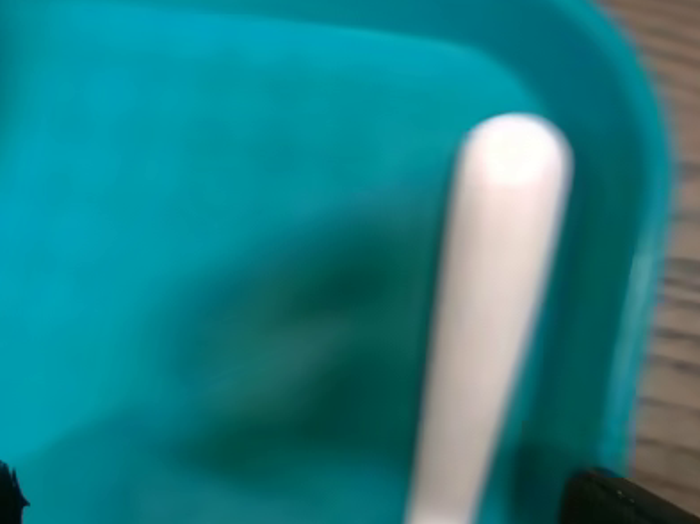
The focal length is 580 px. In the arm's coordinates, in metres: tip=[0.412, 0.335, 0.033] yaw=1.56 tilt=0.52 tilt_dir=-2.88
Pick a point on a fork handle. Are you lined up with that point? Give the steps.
Fork handle: at (481, 303)
Where the gripper would land: (312, 450)
Error right in the image ≈ 0.036 m
Error up in the image ≈ 0.032 m
Image right, in the arm's axes = (cos(yaw), sin(yaw)) = (cos(1.56), sin(1.56)) = (0.011, 1.000)
Image up, in the arm's axes = (-sin(yaw), cos(yaw)) = (-1.000, 0.011)
Move = error right * image right + error up * image up = 0.036 * (0.011, 1.000) + 0.032 * (-1.000, 0.011) = (-0.032, 0.036) m
Target = tip + move = (0.412, 0.335) + (-0.032, 0.036) = (0.380, 0.371) m
Length of the move = sqrt((-0.032)^2 + 0.036^2) = 0.048 m
Lined up (within 0.02 m)? 0.048 >= 0.02, so no
